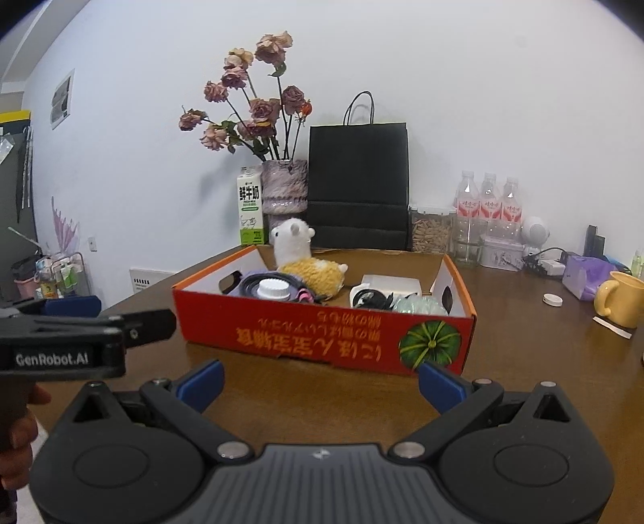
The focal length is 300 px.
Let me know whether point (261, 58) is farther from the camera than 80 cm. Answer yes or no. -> No.
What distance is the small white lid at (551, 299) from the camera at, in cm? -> 42.5
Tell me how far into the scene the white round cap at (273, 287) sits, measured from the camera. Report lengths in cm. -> 37.2
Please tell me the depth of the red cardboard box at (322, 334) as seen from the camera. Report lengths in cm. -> 28.8
